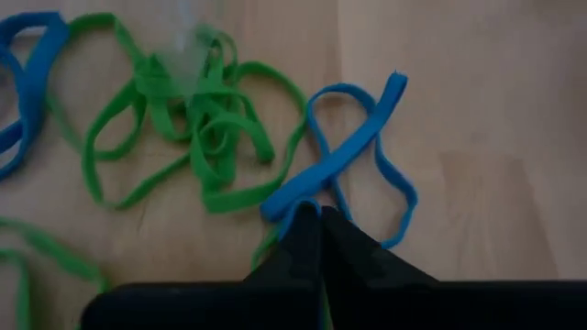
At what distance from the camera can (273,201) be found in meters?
0.11

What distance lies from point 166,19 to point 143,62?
34 millimetres

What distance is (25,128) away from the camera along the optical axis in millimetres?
106

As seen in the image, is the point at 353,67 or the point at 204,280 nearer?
the point at 204,280

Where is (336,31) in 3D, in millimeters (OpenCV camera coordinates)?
(21, -70, 151)

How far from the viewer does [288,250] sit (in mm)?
71

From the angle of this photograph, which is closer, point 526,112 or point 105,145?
point 105,145

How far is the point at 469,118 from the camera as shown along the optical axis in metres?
0.14

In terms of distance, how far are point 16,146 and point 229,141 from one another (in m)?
0.08

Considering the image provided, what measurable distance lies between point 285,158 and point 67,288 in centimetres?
8.5

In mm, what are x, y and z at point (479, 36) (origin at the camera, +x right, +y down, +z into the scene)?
(104, -74, 166)

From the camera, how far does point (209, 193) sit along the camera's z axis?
103 mm

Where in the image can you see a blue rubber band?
(353,150)

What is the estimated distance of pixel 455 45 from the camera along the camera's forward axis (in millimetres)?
160

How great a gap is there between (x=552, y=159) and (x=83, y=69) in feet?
0.71

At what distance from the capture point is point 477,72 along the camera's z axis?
155 mm

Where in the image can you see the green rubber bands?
(198, 119)

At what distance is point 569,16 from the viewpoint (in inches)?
7.26
